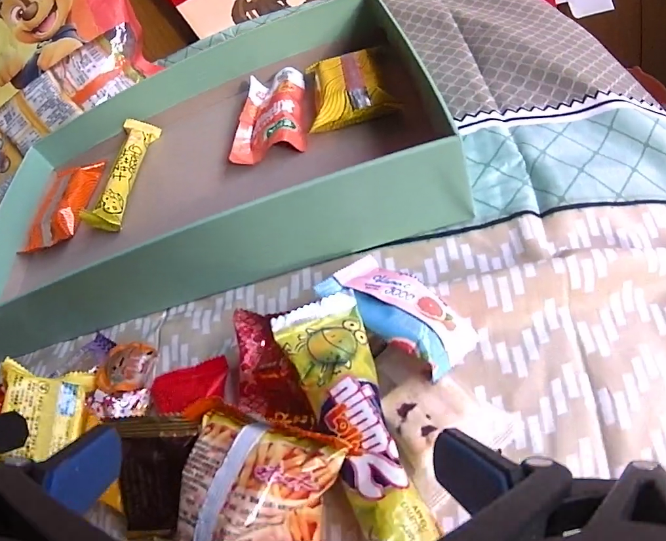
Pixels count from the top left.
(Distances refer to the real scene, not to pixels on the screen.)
Prompt: Measure the straight-line distance from point [147, 294] to point [385, 226].
Response: 150 mm

Prompt: Can you measure point [459, 300] to point [556, 315]?
Response: 49 mm

Prompt: Pick the nearer of point [147, 294] and point [552, 429].
Response: point [552, 429]

Prompt: Camera-to-point [556, 315] range?
Response: 216 mm

Prompt: What's the depth of point [549, 264] in this frame?
Response: 215 mm

Prompt: Which object lies further away from the lens, point [459, 300] or point [511, 158]?
Response: point [511, 158]

Prompt: Estimate depth: point [385, 226].
Response: 266 mm

